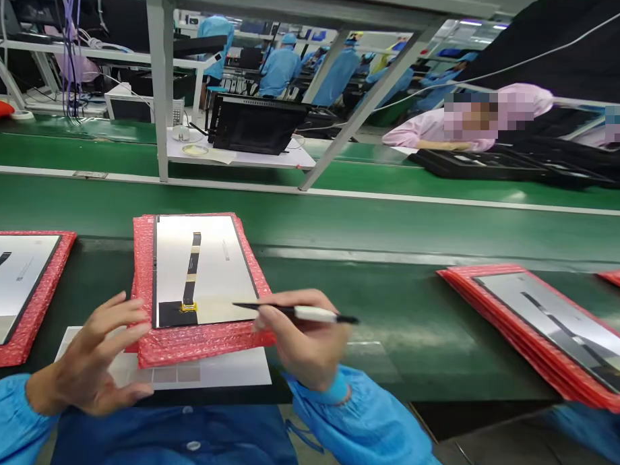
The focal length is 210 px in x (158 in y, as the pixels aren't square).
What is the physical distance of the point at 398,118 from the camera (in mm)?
4975

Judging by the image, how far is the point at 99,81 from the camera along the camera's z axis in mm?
1974

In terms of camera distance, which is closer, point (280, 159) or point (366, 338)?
point (366, 338)

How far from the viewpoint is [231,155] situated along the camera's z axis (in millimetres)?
624

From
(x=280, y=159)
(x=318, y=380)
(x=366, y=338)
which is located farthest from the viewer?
(x=280, y=159)

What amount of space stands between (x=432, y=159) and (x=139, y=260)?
1449 millimetres

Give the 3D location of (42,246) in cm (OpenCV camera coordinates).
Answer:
(-45.9, 3.7, 22.6)

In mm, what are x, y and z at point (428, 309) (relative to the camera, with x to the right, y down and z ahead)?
(222, 214, 627)

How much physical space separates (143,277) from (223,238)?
0.158m

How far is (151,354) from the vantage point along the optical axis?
19.8cm

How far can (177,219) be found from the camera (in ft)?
1.099

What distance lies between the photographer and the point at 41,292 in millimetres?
192

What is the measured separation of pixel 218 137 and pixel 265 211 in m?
0.349

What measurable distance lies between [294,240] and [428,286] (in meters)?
0.321

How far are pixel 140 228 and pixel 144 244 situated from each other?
46mm

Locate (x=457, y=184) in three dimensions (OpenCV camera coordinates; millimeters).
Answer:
(671, -329, 1574)

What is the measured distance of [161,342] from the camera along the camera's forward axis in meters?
0.209

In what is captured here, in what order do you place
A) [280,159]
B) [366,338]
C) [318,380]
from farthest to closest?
[280,159] → [366,338] → [318,380]

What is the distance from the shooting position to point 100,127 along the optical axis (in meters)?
0.649

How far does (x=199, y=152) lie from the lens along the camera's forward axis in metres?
0.575

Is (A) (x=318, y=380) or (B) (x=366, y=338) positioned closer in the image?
(A) (x=318, y=380)

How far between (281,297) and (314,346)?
5.7 centimetres
